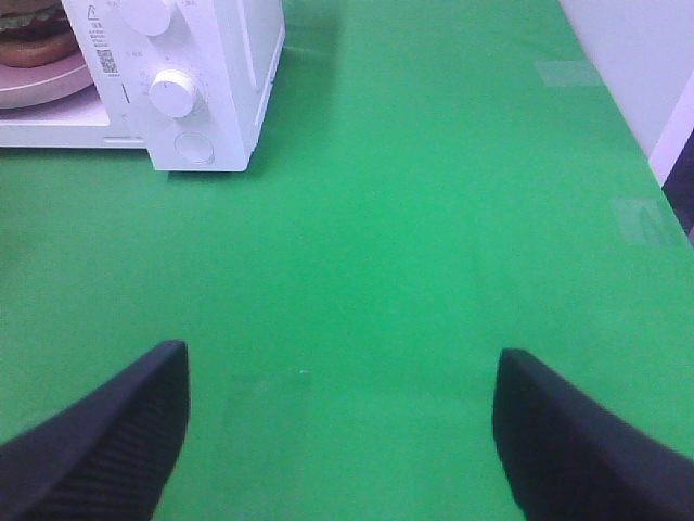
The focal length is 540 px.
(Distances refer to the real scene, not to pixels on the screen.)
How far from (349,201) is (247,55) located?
164 mm

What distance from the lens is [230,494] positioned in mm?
344

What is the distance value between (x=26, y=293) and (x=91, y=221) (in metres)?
0.086

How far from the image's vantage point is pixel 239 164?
51.8cm

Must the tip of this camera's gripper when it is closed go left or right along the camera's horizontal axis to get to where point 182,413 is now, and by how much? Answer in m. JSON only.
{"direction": "left", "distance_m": 0.035}

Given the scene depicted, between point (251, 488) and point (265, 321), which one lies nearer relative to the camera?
point (251, 488)

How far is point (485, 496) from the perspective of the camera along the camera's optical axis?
0.339 meters

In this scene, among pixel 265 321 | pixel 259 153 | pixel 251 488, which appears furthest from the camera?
pixel 259 153

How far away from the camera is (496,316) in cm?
42.9

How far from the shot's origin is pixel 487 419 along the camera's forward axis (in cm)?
37.2

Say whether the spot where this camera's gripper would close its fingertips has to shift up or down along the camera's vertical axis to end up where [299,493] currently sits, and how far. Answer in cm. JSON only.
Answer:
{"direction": "down", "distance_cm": 12.7}

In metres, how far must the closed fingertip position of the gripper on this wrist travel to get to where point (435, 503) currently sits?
0.259

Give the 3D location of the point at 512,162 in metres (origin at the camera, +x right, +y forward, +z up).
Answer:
(0.169, 0.557, 0.080)

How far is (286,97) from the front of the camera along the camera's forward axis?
2.111 feet

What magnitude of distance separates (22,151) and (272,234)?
30.4cm

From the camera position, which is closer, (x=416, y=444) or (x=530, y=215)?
(x=416, y=444)

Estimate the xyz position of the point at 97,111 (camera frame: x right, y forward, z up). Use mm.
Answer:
(-251, 549, 129)

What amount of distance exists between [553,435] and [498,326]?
1.097ft

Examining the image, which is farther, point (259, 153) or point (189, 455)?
point (259, 153)

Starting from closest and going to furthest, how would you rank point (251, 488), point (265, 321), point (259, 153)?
point (251, 488) < point (265, 321) < point (259, 153)

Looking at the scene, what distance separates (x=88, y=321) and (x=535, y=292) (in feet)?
1.176

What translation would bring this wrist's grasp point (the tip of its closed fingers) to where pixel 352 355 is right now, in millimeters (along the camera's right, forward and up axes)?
(4, 286, -55)

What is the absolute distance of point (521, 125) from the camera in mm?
599

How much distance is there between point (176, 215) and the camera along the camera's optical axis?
510 mm

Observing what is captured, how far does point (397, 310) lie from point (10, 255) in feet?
1.123

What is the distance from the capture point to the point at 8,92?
511mm

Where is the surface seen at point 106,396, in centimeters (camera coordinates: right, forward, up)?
(-3.9, 8.8, -2.5)
